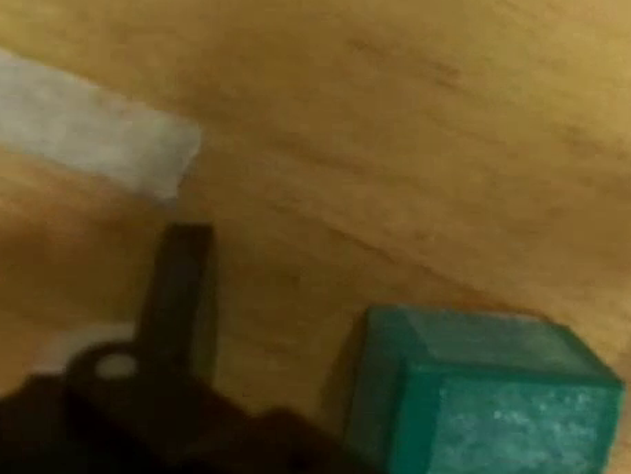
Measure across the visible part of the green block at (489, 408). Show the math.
Actual size ≈ 4.3 cm
Edge pixels: (348, 394), (618, 421)
Size in the image = √((618 − 348)² + (421 − 394)²) = 271 px
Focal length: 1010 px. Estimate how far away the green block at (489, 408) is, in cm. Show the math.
Distance = focal length × actual size ÷ size in the image = 1010 × 4.3 ÷ 271 = 16.0 cm
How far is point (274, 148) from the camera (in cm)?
15.9
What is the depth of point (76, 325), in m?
0.161
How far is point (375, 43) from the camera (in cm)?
15.7
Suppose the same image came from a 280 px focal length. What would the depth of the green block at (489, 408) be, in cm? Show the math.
Distance = focal length × actual size ÷ size in the image = 280 × 4.3 ÷ 271 = 4.4 cm
